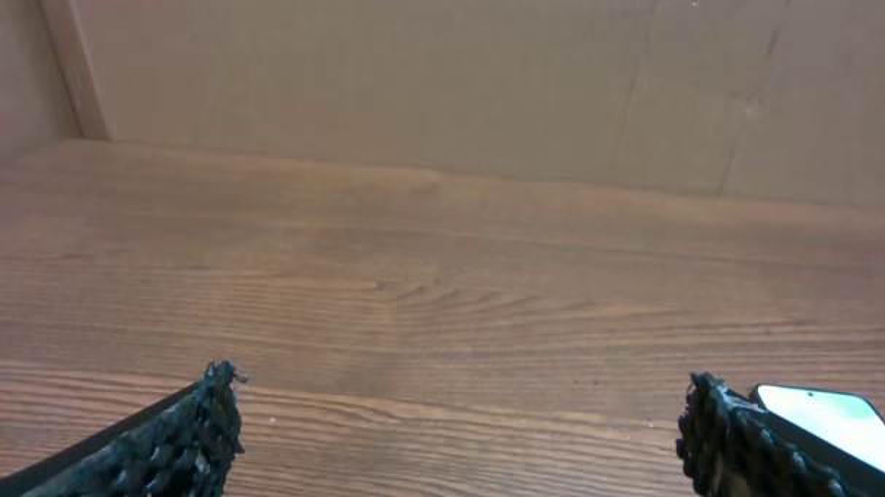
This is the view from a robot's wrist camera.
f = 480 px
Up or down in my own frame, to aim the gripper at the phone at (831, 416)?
Down.

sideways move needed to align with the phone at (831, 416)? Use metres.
0.236 metres right.

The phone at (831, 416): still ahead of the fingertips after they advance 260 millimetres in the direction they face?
Nope.

